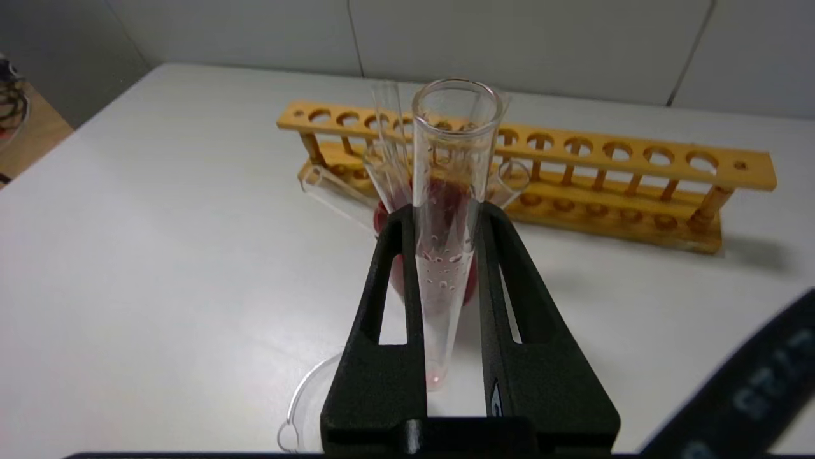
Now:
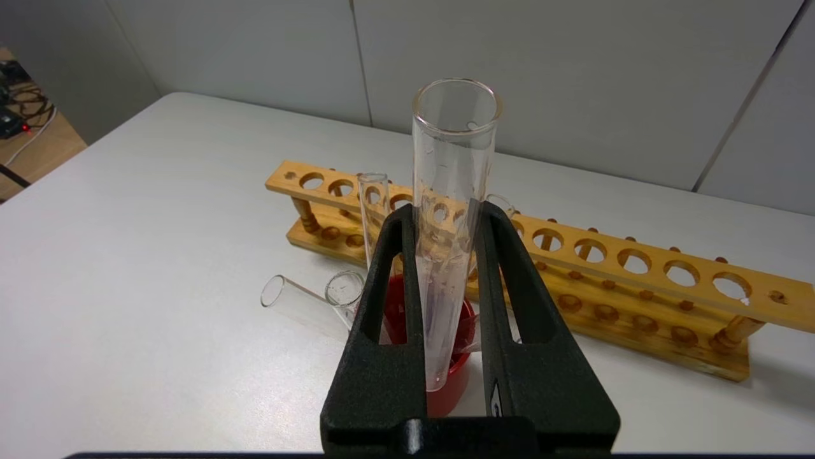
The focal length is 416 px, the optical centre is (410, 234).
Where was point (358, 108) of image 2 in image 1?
[349, 60]
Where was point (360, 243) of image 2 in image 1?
[367, 177]
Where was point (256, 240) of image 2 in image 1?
[268, 184]
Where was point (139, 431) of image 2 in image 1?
[189, 348]
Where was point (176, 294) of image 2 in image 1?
[201, 236]
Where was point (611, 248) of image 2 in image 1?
[596, 143]
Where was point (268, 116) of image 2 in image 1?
[261, 77]
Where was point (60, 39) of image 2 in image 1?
[41, 19]
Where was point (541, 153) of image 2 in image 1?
[526, 85]
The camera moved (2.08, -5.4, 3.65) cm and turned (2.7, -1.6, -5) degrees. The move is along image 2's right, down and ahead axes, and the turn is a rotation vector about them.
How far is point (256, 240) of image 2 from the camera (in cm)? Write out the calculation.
In image 1: (268, 184)
Lens distortion: small
Corrected for the turn = (268, 184) rotated by (-2.7, 1.6, 5) degrees = (285, 193)
Parallax in y = 193 − 240 = -47 px
Pixels from centre = 193 − 234 = -41 px
Depth = (focal length × move down − pixels from centre × move ahead) ÷ parallax = (416 × (-5.4) − (-41) × 3.65) ÷ (-47) = (-2246.4 − (-149.65)) ÷ (-47) = -2096.75 ÷ (-47) = 44.6 cm
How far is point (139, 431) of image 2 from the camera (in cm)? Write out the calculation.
In image 1: (189, 348)
Lens distortion: small
Corrected for the turn = (189, 348) rotated by (-2.7, 1.6, 5) degrees = (191, 348)
Parallax in y = 348 − 431 = -83 px
Pixels from centre = 348 − 234 = 114 px
Depth = (focal length × move down − pixels from centre × move ahead) ÷ parallax = (416 × (-5.4) − 114 × 3.65) ÷ (-83) = (-2246.4 − 416.1) ÷ (-83) = -2662.5 ÷ (-83) = 32.1 cm
